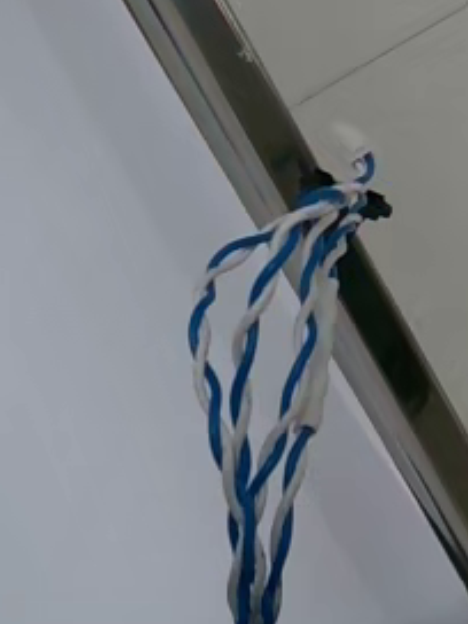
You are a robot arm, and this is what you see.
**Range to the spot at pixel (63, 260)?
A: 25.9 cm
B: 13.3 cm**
A

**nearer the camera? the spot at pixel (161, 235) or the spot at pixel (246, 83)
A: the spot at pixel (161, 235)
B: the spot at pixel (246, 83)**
B

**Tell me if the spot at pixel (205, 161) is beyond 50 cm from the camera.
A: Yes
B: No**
B

